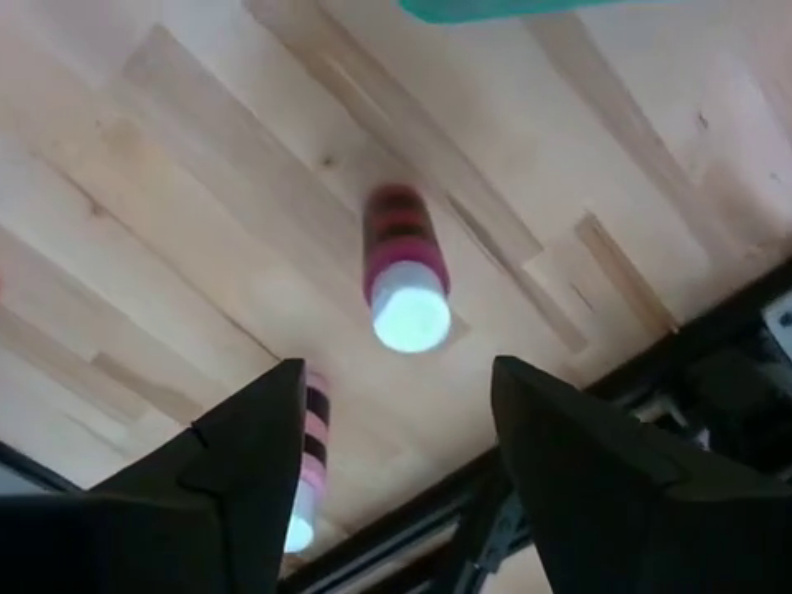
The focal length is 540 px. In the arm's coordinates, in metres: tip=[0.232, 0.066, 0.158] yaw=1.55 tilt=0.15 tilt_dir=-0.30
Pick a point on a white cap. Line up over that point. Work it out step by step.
White cap: at (408, 299)
Going straight down, the gripper lands at: (397, 161)
Gap right in the picture ≈ 0.002 m
Gap up in the picture ≈ -0.020 m
Picture right, in the arm's axes = (cos(yaw), sin(yaw)) = (cos(1.55), sin(1.55)) = (0.021, 1.000)
Picture up, in the arm's axes = (-sin(yaw), cos(yaw)) = (-1.000, 0.021)
Move = gap right × picture right + gap up × picture up = 0.002 × (0.021, 1.000) + (-0.020) × (-1.000, 0.021) = (0.020, 0.002) m
Target = tip + move = (0.232, 0.066) + (0.020, 0.002) = (0.252, 0.068) m
Distance to move = √(0.020² + 0.002²) = 0.02010 m
Lined up to begin with (within 0.02 m)? 0.02010 ≥ 0.02, so no
